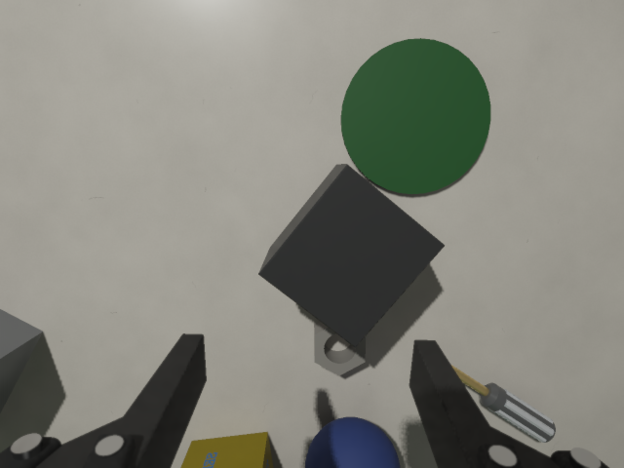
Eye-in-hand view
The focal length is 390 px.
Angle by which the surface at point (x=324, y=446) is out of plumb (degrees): 13
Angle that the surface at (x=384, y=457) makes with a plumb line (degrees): 27
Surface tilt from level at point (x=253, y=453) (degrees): 90
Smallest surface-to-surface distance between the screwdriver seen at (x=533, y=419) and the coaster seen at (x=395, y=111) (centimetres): 10
